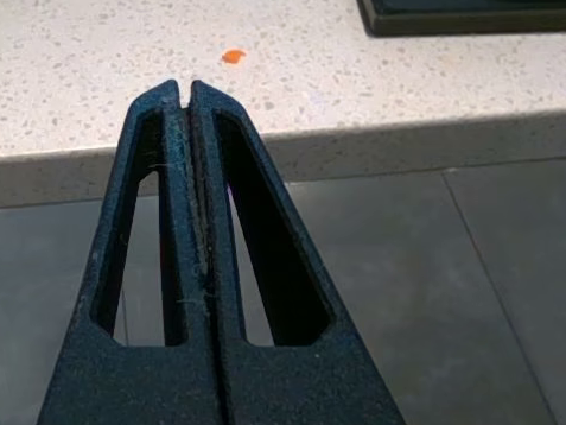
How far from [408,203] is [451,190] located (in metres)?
0.083

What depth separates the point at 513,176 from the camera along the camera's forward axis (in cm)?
148.1

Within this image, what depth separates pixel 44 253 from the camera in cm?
123.7

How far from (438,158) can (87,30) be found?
19.8 cm

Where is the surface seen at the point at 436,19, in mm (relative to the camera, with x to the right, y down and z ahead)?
(79, -104, 433)

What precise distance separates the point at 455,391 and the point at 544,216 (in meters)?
0.383

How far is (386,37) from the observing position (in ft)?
1.442

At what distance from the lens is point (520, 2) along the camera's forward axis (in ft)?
1.524

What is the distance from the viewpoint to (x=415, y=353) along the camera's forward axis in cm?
124.9

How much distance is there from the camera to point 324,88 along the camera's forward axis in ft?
1.339

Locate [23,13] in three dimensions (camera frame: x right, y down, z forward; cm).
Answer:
(-14.6, -11.2, 41.5)

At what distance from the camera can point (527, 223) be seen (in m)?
1.422

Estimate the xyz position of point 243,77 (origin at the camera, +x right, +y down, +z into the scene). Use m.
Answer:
(-0.021, -0.070, 0.405)

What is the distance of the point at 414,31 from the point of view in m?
0.437

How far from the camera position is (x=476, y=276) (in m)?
1.345

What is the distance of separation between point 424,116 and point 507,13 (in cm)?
8.3

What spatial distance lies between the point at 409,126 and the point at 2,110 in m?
0.203
